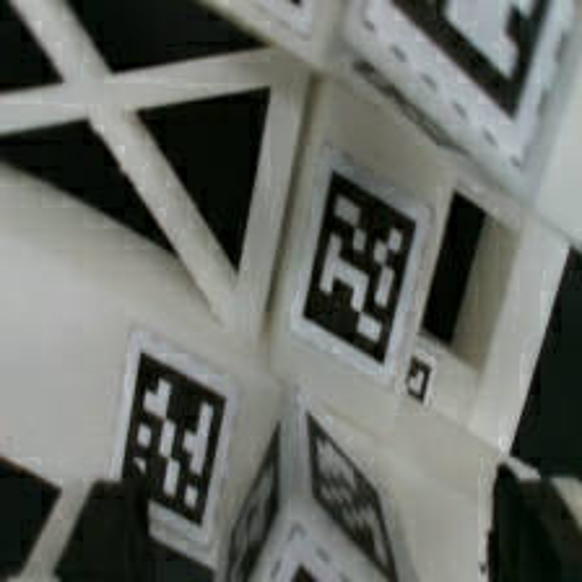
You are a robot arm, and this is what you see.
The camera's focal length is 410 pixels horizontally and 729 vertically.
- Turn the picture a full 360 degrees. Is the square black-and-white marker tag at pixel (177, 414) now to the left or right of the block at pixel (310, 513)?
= left
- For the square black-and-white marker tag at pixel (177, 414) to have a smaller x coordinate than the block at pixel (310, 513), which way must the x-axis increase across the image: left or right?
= right
